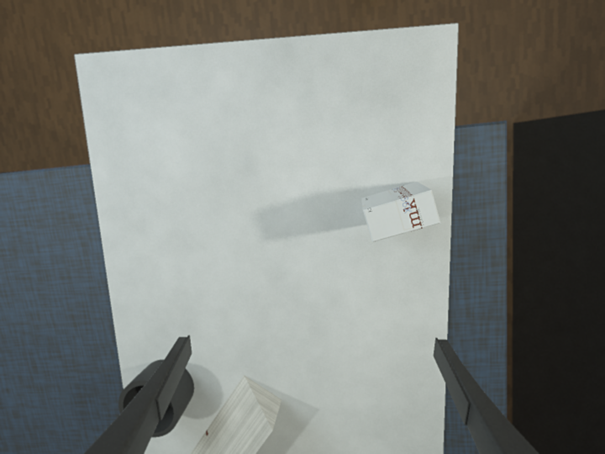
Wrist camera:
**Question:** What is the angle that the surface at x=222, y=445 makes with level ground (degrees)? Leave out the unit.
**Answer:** 44

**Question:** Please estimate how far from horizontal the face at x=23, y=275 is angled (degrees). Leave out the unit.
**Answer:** 0

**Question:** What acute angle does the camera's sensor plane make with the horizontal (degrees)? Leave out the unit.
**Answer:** 14

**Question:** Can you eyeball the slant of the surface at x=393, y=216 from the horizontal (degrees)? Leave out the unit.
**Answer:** 0

